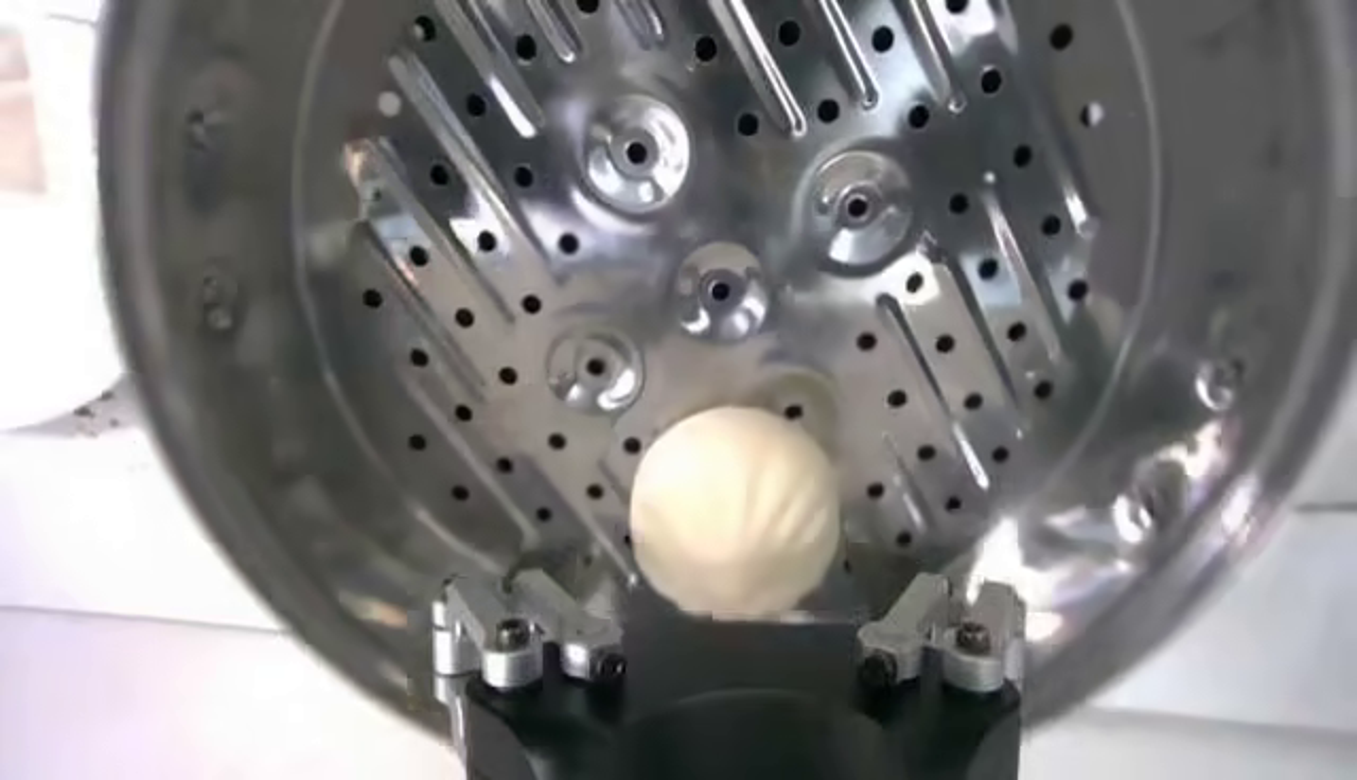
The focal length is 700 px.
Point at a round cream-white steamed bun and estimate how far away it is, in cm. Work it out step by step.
Pixel: (736, 486)
Edges: (630, 513), (838, 513)
Size in the image = 838 - 630 = 208 px
True size ~ 7.1 cm
Distance = focal length * true size / size in the image = 700 * 7.1 / 208 = 23.9 cm
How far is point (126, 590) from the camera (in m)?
0.46
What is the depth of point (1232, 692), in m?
0.49
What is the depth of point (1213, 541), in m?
0.19
